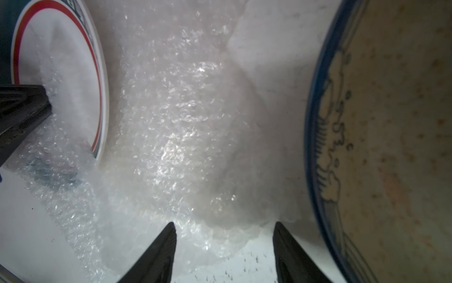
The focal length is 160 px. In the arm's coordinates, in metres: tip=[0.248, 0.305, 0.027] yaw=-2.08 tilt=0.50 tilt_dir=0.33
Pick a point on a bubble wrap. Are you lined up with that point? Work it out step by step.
Bubble wrap: at (190, 167)
Spot straight below the gripper: (235, 213)
Error right in the picture ~ -0.034 m
Error up in the picture ~ 0.028 m
Picture right, in the arm's axes = (cos(yaw), sin(yaw)) = (cos(-2.08), sin(-2.08)) = (-0.487, -0.873)
Picture up, in the arm's axes = (-sin(yaw), cos(yaw)) = (0.873, -0.487)
Move = error right * picture right + error up * picture up = -0.034 * (-0.487, -0.873) + 0.028 * (0.873, -0.487) = (0.041, 0.016) m
Goal = tip + move = (0.248, 0.305) + (0.041, 0.016) = (0.289, 0.321) m
Distance to move = sqrt(0.041**2 + 0.016**2) = 0.044 m
Lined up (within 0.02 m)? 0.044 >= 0.02, so no
